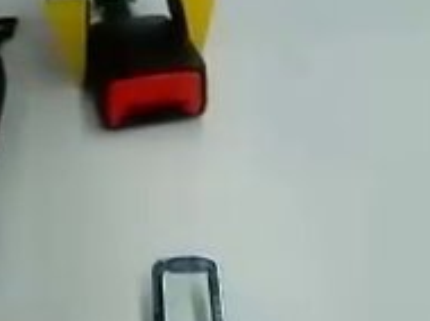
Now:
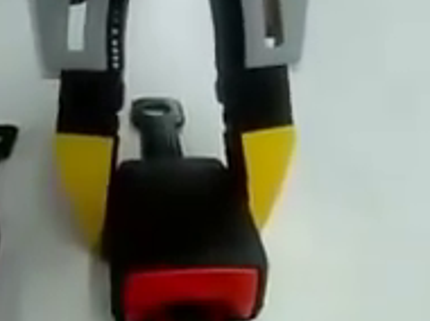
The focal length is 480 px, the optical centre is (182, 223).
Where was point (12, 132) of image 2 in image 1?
[12, 21]
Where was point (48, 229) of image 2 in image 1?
[45, 77]
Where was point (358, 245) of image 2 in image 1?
[293, 83]
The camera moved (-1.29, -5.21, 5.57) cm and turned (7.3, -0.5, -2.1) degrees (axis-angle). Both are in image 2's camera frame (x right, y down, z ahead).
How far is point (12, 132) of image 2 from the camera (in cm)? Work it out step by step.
Match in image 1: (12, 21)
Lens distortion: too large to triangulate
Depth ≈ 24.0 cm
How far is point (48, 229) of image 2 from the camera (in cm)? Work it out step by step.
Match in image 1: (45, 77)
Lens distortion: too large to triangulate
Depth ≈ 19.9 cm
